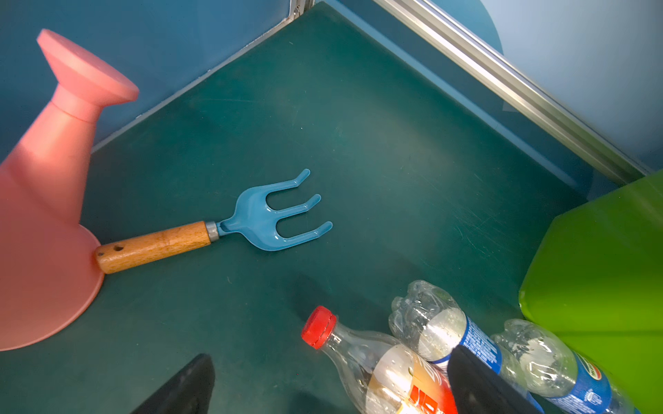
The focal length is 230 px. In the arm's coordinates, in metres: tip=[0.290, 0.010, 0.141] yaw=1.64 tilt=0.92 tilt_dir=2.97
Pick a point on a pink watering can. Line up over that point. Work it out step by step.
Pink watering can: at (51, 275)
Going straight down, the gripper lands at: (281, 349)
Gap right in the picture: about -0.153 m
Gap up in the picture: about 0.045 m
Picture right, in the arm's axes = (cos(yaw), sin(yaw)) = (cos(1.64), sin(1.64)) = (-0.069, 0.998)
Picture up, in the arm's axes = (-sin(yaw), cos(yaw)) = (-0.998, -0.069)
Move = gap right * picture right + gap up * picture up = -0.153 * (-0.069, 0.998) + 0.045 * (-0.998, -0.069) = (-0.034, -0.156) m
Target = tip + move = (0.290, 0.010) + (-0.034, -0.156) = (0.256, -0.146) m
Distance to move = sqrt((-0.034)^2 + (-0.156)^2) = 0.160 m
Lined up to begin with (within 0.02 m)? 0.160 >= 0.02, so no
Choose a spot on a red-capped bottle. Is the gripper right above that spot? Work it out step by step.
Red-capped bottle: at (392, 383)
Going straight down, the gripper lands at: (281, 349)
Gap right in the picture: about 0.076 m
Gap up in the picture: about -0.021 m
Picture right, in the arm's axes = (cos(yaw), sin(yaw)) = (cos(1.64), sin(1.64)) = (-0.069, 0.998)
Picture up, in the arm's axes = (-sin(yaw), cos(yaw)) = (-0.998, -0.069)
Move = gap right * picture right + gap up * picture up = 0.076 * (-0.069, 0.998) + (-0.021) * (-0.998, -0.069) = (0.016, 0.077) m
Target = tip + move = (0.290, 0.010) + (0.016, 0.077) = (0.306, 0.087) m
Distance to move = sqrt(0.016^2 + 0.077^2) = 0.079 m
Lined up (within 0.02 m)? 0.079 >= 0.02, so no
